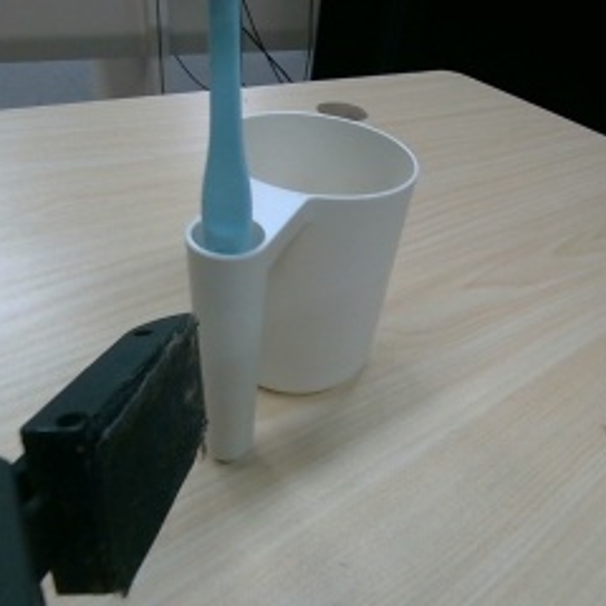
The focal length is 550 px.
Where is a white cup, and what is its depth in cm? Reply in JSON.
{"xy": [286, 296], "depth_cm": 19.6}
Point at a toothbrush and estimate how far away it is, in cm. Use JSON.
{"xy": [225, 183], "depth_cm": 12.8}
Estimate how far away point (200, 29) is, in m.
1.559
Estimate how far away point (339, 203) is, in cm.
17.3
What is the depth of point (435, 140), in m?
0.500
